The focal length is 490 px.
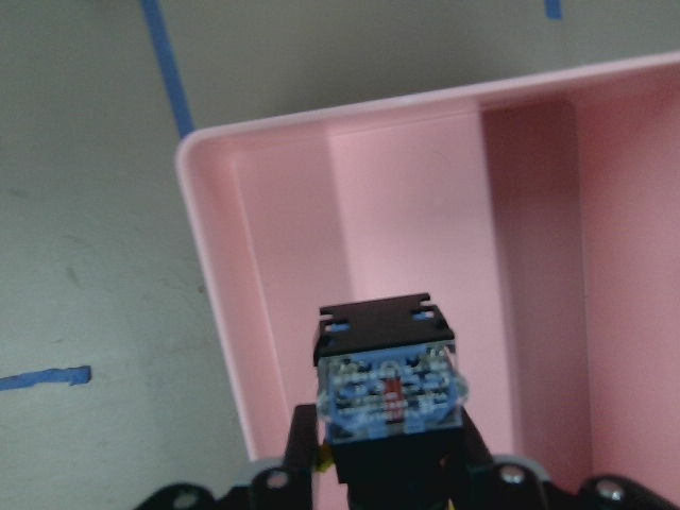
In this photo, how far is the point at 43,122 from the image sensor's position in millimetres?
285

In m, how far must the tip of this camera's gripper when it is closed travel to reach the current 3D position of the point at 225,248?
0.132

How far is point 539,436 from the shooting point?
0.358 meters

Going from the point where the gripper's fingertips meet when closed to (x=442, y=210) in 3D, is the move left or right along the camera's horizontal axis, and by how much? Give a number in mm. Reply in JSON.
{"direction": "right", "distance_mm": 52}

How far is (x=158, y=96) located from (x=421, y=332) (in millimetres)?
233

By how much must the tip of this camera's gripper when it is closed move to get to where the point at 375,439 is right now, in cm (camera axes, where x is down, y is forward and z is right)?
(-1.3, -4.1, -0.4)

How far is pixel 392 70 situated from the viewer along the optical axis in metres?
0.295

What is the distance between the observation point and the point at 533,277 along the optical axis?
330 millimetres

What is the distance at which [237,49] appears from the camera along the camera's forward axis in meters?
0.285

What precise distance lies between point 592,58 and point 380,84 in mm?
133

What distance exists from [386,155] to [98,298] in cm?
20.1

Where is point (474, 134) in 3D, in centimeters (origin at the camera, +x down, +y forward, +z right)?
(-7.6, 30.5, 8.2)

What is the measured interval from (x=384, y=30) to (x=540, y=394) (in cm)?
26.6

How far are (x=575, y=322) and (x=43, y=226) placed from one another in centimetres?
35.1

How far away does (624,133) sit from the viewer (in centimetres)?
27.7

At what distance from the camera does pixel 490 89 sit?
0.669 ft

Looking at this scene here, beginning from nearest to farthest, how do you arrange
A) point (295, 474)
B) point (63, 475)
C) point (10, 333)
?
point (295, 474), point (10, 333), point (63, 475)

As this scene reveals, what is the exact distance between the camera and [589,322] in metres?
0.340

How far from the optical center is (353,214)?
310 mm

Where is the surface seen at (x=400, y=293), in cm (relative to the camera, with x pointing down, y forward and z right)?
(2.4, 32.5, 3.9)

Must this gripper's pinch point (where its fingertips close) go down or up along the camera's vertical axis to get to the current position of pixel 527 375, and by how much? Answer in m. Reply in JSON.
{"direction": "down", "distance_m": 0.026}

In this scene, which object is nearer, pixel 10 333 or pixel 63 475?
pixel 10 333

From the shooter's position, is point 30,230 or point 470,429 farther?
point 30,230

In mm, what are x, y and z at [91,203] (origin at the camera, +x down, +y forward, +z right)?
(-32, 297, -150)

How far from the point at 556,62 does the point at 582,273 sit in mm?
138

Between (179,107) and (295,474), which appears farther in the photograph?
(179,107)

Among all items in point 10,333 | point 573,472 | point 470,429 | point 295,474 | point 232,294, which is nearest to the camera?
point 295,474
